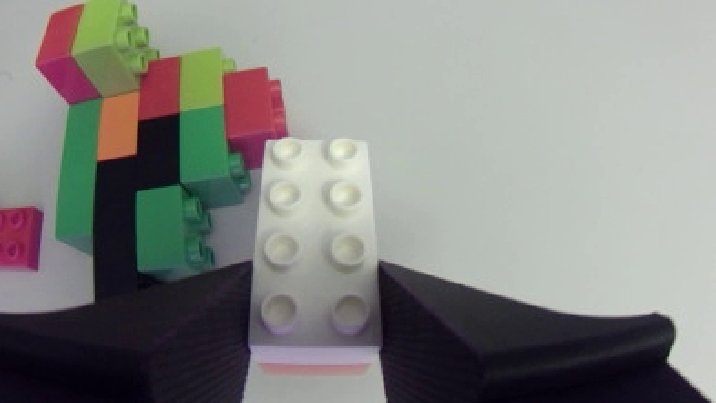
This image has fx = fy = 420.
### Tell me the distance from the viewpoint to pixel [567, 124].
About 20.0 cm

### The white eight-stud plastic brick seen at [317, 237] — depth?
About 10.9 cm

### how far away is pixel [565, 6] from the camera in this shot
About 23.1 cm

